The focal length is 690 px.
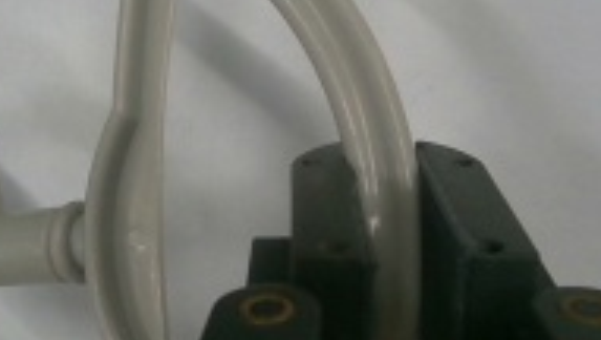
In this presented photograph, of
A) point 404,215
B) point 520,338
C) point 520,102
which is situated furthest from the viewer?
point 520,102

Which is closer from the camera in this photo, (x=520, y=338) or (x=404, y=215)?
(x=520, y=338)

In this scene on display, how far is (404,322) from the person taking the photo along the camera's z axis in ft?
0.301

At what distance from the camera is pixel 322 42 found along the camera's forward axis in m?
0.095

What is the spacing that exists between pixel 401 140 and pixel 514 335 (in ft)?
0.103

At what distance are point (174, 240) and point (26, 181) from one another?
0.038m

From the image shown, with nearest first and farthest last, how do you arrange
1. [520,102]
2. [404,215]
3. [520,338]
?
[520,338]
[404,215]
[520,102]

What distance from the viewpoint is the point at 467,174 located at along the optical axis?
93 mm

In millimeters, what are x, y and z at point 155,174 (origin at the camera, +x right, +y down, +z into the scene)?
(-23, 1, 112)

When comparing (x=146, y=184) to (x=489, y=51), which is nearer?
(x=146, y=184)

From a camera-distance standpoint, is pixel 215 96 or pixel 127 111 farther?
pixel 215 96

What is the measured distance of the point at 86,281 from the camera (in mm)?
108

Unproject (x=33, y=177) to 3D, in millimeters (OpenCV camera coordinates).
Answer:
(-60, 2, 156)

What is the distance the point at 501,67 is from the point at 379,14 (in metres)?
0.029

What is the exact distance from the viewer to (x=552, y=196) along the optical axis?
0.445ft

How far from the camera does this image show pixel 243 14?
155 mm

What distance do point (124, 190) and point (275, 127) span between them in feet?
0.164

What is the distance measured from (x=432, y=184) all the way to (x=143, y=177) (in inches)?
1.81

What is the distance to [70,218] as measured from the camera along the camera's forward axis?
0.101m

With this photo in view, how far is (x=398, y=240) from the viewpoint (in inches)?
3.67

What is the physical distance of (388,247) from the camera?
0.093 meters

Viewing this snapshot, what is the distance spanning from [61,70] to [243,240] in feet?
0.196

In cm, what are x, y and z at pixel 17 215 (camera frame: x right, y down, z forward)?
(-4.3, 0.7, 10.6)
